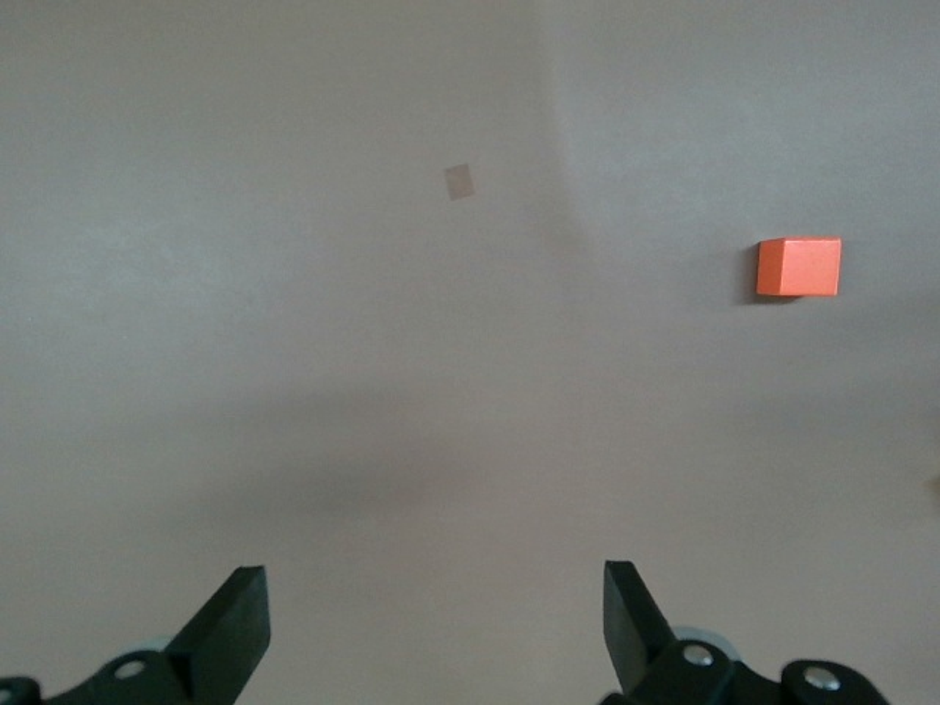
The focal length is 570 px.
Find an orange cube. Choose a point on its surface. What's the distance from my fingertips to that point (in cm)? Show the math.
Where the fingertips would meet: at (438, 574), depth ≈ 16.4 cm
Orange cube: at (798, 268), depth ≈ 48.2 cm
Ahead = object depth - fingertip depth = 48.2 - 16.4 = 31.8 cm
Right of the fingertips ≈ 28.6 cm
Down from the fingertips ≈ -14.0 cm
Total distance = √(ahead² + right² + down²) = √(31.8² + 28.6² + (-14.0)²) = 45.0 cm
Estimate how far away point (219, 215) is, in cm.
54.9
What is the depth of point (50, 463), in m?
0.598
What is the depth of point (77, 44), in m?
0.532
